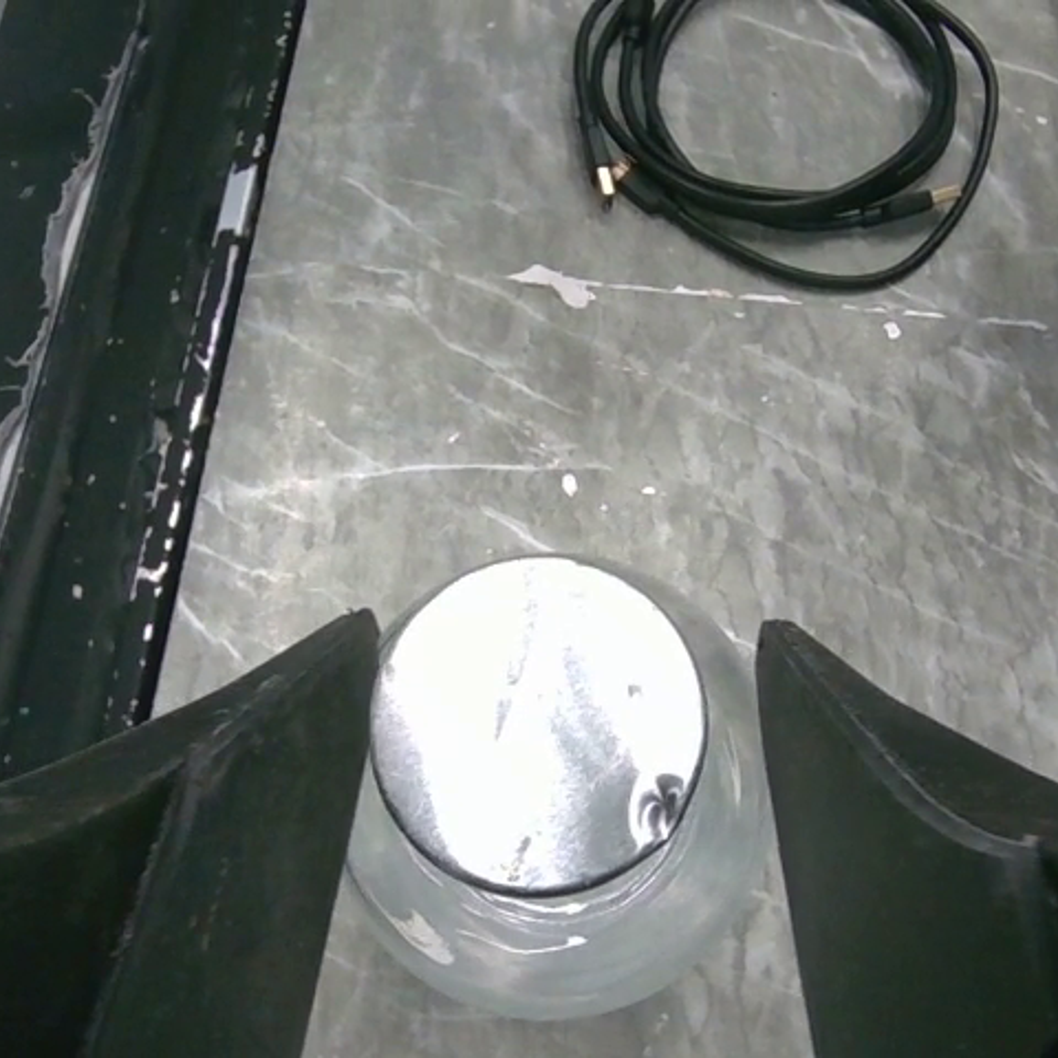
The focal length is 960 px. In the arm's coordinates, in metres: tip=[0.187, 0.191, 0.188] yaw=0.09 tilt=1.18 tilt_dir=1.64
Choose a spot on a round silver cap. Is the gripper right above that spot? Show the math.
Round silver cap: pixel (538, 695)
Going straight down, the gripper lands at: (562, 644)
Offset right in the picture ~ -0.002 m
Offset up in the picture ~ -0.015 m
Picture right, in the arm's axes = (cos(yaw), sin(yaw)) = (cos(0.09), sin(0.09)) = (0.996, 0.090)
Picture up, in the arm's axes = (-sin(yaw), cos(yaw)) = (-0.090, 0.996)
Move = offset right * picture right + offset up * picture up = -0.002 * (0.996, 0.090) + (-0.015) * (-0.090, 0.996) = (-0.001, -0.015) m
Target = tip + move = (0.187, 0.191) + (-0.001, -0.015) = (0.186, 0.176) m
Length of the move = sqrt((-0.001)**2 + (-0.015)**2) = 0.015 m
Lined up (within 0.02 m)? 0.015 < 0.02, so yes
